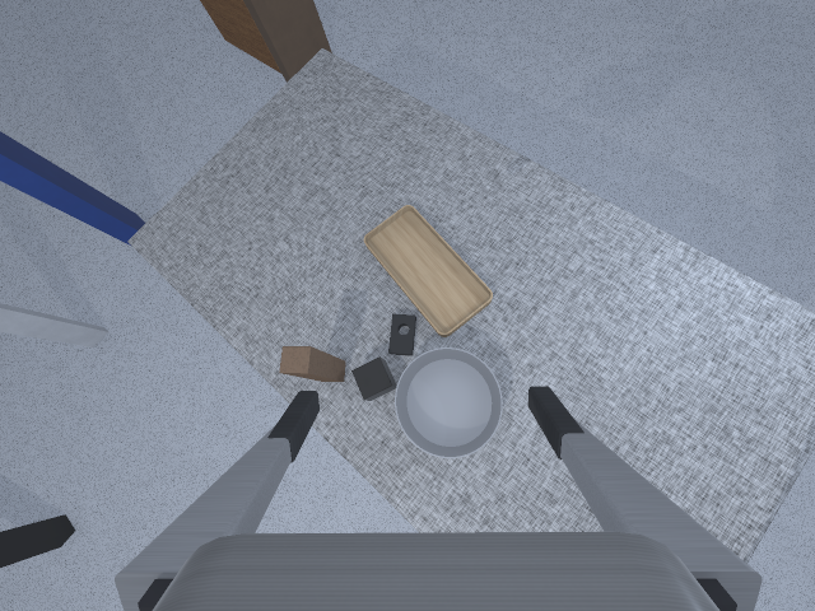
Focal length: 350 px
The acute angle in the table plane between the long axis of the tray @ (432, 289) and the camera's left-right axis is 53 degrees.
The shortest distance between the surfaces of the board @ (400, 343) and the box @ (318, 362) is 3 inches.
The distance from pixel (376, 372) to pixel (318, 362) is 4 inches.
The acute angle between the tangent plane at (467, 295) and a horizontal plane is 0 degrees.
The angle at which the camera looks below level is 72 degrees.
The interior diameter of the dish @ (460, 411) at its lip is 6 inches.
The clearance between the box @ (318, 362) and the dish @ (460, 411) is 4 inches.
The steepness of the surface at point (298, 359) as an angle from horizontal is 0 degrees.
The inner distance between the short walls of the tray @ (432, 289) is 9 inches.
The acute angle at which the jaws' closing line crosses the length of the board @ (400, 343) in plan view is 84 degrees.
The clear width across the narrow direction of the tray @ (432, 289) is 4 inches.
